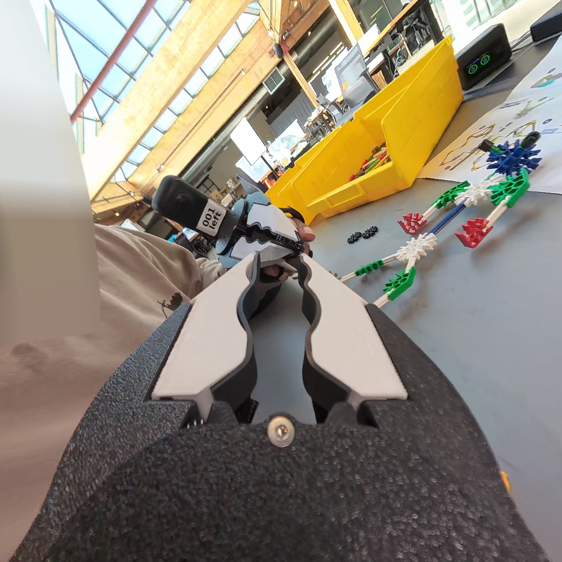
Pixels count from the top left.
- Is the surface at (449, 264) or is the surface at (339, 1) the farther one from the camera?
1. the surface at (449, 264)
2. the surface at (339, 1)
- 2
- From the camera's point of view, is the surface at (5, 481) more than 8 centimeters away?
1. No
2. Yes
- 2
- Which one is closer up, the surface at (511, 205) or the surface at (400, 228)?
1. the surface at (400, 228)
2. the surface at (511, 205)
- 2
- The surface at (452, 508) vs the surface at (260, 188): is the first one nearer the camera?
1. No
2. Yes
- 2
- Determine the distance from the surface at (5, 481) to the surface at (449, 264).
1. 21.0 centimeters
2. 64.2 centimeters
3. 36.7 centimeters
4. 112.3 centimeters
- 3
